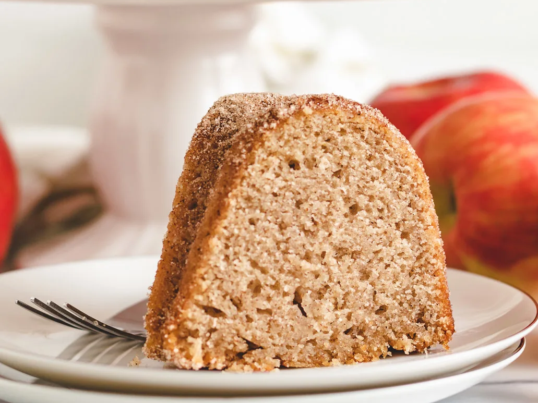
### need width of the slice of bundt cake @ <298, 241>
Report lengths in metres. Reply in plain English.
The slice of bundt cake @ <298, 241> measures 0.086 m across.

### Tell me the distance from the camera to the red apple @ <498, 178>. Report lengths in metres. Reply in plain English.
Seen from the camera, the red apple @ <498, 178> lies at a depth of 0.570 m.

